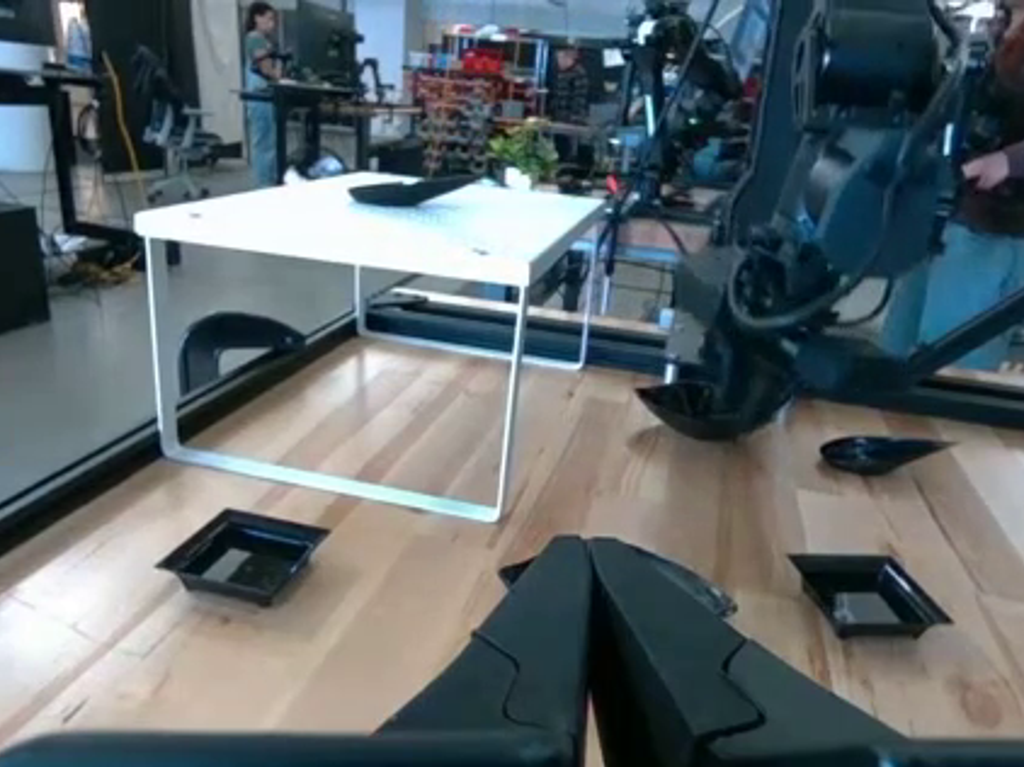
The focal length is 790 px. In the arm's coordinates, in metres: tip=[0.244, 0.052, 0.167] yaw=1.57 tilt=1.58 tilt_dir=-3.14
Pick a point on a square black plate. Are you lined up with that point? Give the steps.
Square black plate: at (241, 557)
Spot straight below the gripper: below the picture
Offset right in the picture ≈ -0.147 m
Offset up in the picture ≈ 0.266 m
Picture right, in the arm's axes = (cos(yaw), sin(yaw)) = (cos(1.57), sin(1.57)) = (0.001, 1.000)
Picture up, in the arm's axes = (-sin(yaw), cos(yaw)) = (-1.000, 0.001)
Move = offset right * picture right + offset up * picture up = -0.147 * (0.001, 1.000) + 0.266 * (-1.000, 0.001) = (-0.266, -0.147) m
Target = tip + move = (0.244, 0.052) + (-0.266, -0.147) = (-0.022, -0.095) m
Distance to move = sqrt((-0.266)^2 + (-0.147)^2) = 0.304 m
Lined up (within 0.02 m)? 0.304 >= 0.02, so no
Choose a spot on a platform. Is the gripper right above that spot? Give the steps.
Platform: at (69, 644)
Spot straight below the gripper: below the picture
Offset right in the picture ≈ -0.199 m
Offset up in the picture ≈ 0.194 m
Picture right, in the arm's axes = (cos(yaw), sin(yaw)) = (cos(1.57), sin(1.57)) = (0.001, 1.000)
Picture up, in the arm's axes = (-sin(yaw), cos(yaw)) = (-1.000, 0.001)
Move = offset right * picture right + offset up * picture up = -0.199 * (0.001, 1.000) + 0.194 * (-1.000, 0.001) = (-0.194, -0.199) m
Target = tip + move = (0.244, 0.052) + (-0.194, -0.199) = (0.050, -0.147) m
Distance to move = sqrt((-0.194)^2 + (-0.199)^2) = 0.278 m
Lined up (within 0.02 m)? 0.278 >= 0.02, so no
